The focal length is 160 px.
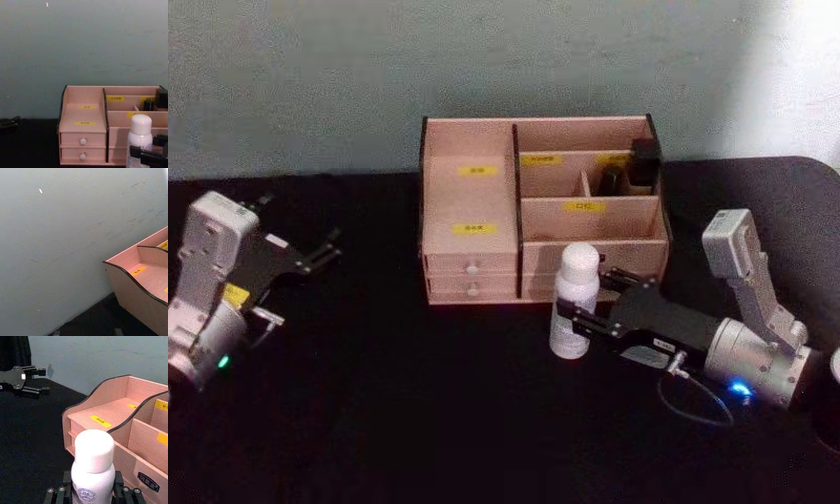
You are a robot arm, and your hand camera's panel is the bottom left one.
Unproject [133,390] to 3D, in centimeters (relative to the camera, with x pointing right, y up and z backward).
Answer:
(11.7, 7.0, -38.3)

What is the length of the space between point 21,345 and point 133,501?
97.8cm

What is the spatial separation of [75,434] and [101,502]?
19.2cm

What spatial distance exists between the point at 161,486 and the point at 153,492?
1.8 centimetres

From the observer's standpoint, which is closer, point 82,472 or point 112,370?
point 82,472

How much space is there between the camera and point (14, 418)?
48.8cm

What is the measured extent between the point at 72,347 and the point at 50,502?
0.629 meters

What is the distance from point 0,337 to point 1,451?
0.730 metres

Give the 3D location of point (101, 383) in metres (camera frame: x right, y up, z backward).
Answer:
(0.037, 0.076, -0.343)

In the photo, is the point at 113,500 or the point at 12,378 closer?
the point at 113,500

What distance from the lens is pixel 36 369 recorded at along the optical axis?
1.366 ft

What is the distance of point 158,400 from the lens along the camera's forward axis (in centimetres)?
28.2

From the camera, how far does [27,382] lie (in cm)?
81.5

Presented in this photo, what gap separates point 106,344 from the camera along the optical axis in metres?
0.512

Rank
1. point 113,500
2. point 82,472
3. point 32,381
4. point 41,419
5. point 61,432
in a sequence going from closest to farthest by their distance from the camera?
point 82,472, point 113,500, point 61,432, point 41,419, point 32,381

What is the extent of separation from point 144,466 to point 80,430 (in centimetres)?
14.1

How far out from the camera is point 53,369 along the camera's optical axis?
81.0 cm

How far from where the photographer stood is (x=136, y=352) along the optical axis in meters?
0.440

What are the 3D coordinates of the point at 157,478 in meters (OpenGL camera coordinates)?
(0.084, -0.067, -0.183)

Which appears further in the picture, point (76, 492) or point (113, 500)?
point (113, 500)

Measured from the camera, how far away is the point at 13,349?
0.887m

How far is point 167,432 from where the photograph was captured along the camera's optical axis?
0.284 meters

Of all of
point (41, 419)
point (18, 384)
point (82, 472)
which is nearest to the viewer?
point (82, 472)
